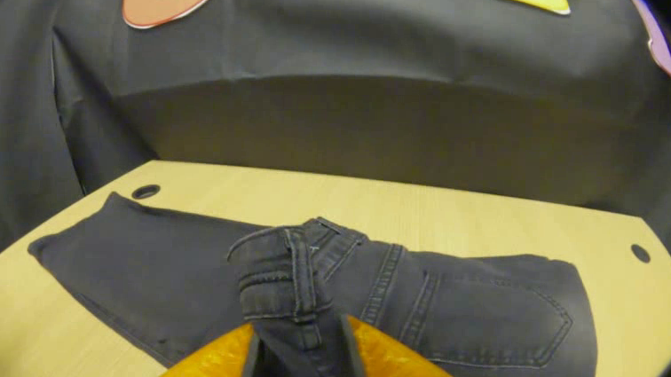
**What's the distance between the spot at pixel (446, 20) and the spot at pixel (491, 35) in millimetres?**
~63 mm.

**Where along the depth axis is the spot at pixel (409, 122), counting from the camera in millimetres?**
~381 mm.

**For this image, is the spot at pixel (390, 168) less than 200 mm away from the camera?**
Nope.

**Is the spot at pixel (491, 35) at less than 100 mm from the camera?**
Nope.

**How much more depth does the spot at pixel (187, 27) have than the spot at pixel (446, 20) in millimetres?**
~65 mm.

**Depth estimate for the spot at pixel (379, 146), please. (in millimetres)**
~416 mm.

**Guess how far the spot at pixel (321, 155) is from the lens. (in millimetres)**
~445 mm.

**Measure how far the spot at pixel (187, 27) and the spot at pixel (390, 168) are from each other. (in millimetres)**
~419 mm.

